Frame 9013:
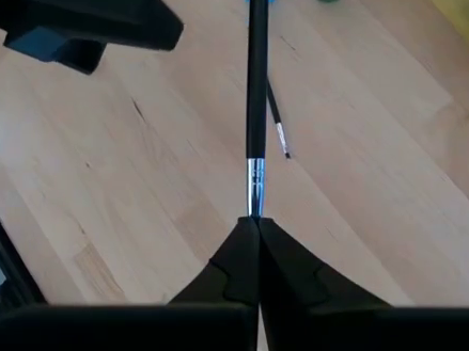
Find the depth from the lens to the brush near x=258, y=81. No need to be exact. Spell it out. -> four inches
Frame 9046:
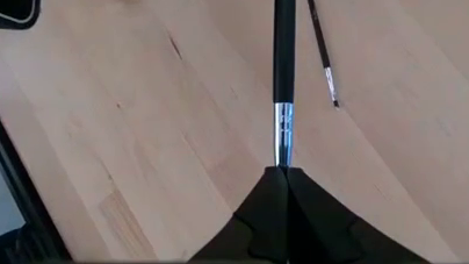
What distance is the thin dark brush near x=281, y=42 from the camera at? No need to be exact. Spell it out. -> four inches
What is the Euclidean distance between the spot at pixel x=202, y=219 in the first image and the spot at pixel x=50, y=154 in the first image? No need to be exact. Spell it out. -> eight inches
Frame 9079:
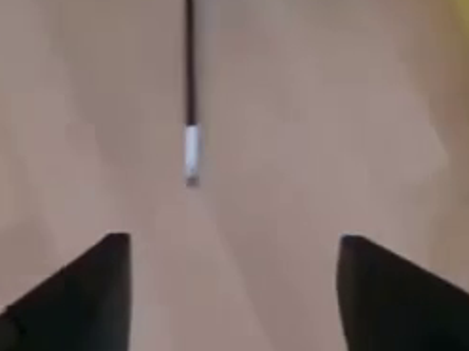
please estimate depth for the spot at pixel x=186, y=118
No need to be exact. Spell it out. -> fifteen inches
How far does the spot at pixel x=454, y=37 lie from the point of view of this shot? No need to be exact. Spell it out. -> fifteen inches
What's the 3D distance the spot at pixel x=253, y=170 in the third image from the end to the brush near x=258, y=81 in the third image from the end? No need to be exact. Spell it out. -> one inch
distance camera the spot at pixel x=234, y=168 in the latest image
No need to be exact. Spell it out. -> fifteen inches
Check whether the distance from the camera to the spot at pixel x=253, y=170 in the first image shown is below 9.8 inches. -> yes
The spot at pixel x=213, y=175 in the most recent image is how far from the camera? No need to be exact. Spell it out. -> fifteen inches
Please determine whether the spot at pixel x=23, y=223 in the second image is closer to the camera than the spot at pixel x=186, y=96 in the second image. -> no
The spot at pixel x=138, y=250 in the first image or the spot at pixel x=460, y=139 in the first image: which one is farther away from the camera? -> the spot at pixel x=138, y=250 in the first image
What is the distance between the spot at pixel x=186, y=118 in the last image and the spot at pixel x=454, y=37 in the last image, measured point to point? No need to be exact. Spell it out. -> seven inches
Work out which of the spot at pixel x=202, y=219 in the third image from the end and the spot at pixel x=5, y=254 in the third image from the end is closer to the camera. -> the spot at pixel x=202, y=219 in the third image from the end
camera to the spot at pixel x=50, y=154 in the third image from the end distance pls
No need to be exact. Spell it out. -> sixteen inches
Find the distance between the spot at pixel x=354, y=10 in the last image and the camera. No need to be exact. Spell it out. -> fifteen inches
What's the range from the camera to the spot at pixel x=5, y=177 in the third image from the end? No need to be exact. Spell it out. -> seventeen inches
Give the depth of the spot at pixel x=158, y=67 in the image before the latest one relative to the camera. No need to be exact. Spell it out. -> fifteen inches
